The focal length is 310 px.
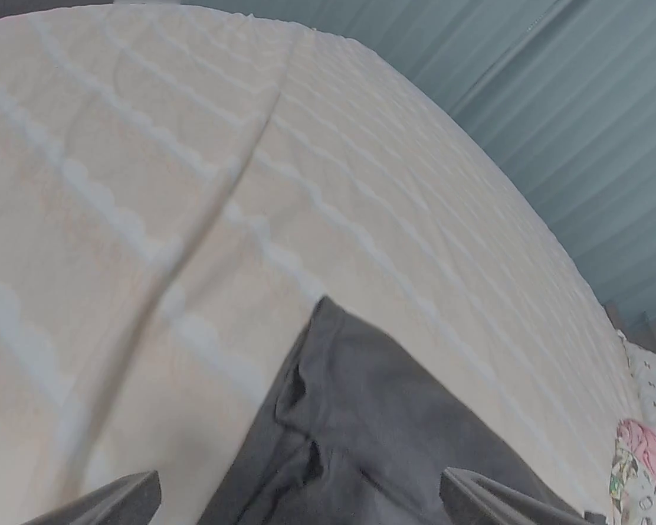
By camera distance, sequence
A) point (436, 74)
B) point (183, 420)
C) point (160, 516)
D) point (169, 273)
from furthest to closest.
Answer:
point (436, 74), point (169, 273), point (183, 420), point (160, 516)

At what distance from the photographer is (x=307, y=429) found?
0.439 feet

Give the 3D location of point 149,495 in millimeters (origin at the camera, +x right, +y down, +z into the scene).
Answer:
(-55, 71, 67)

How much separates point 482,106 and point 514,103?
140mm

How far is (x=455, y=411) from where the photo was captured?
193 mm

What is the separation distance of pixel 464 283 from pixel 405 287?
111 millimetres

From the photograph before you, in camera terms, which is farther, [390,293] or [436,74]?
[436,74]

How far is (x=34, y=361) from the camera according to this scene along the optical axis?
0.086 metres

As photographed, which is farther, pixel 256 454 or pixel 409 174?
pixel 409 174

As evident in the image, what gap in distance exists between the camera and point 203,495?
9.6 cm

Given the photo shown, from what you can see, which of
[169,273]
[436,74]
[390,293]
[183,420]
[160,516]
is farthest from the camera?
[436,74]

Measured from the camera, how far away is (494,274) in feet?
1.315

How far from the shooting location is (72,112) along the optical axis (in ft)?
0.585

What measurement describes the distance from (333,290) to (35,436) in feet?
0.595

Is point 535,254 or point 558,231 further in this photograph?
point 558,231

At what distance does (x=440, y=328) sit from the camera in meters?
0.255

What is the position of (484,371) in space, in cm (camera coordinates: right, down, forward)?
(15.0, 9.6, 26.0)

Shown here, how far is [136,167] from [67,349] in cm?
12.9

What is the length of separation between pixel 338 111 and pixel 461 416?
406 millimetres

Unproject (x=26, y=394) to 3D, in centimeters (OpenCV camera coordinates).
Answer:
(-11.8, 4.5, 7.7)

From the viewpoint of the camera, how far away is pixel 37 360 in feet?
0.287

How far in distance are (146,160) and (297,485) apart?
0.217m

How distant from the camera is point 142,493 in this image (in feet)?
0.208
